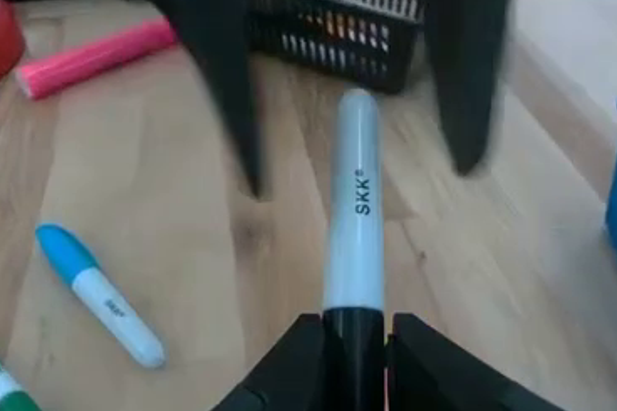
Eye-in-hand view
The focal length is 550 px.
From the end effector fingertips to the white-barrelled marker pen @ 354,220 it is 0.023 m.
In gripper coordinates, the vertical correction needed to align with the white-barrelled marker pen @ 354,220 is 0.021 m up.
